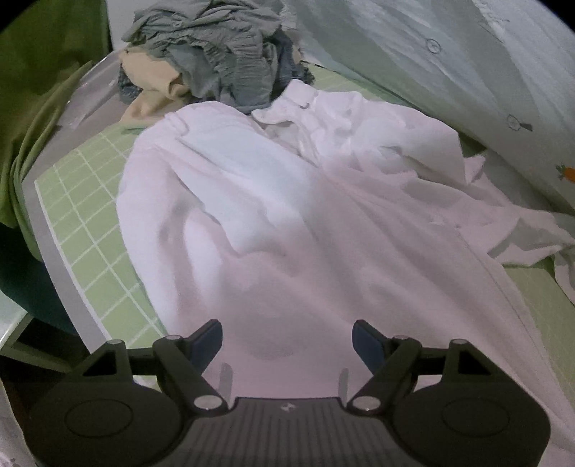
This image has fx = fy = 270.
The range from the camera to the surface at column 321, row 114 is 366 millimetres.
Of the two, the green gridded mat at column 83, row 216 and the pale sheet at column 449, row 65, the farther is the pale sheet.
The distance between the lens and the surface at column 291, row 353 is 200 millimetres.
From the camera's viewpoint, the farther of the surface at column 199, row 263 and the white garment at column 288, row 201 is the white garment at column 288, row 201.
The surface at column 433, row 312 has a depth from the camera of 223 millimetres.
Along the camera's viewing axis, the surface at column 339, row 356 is 201 millimetres out.
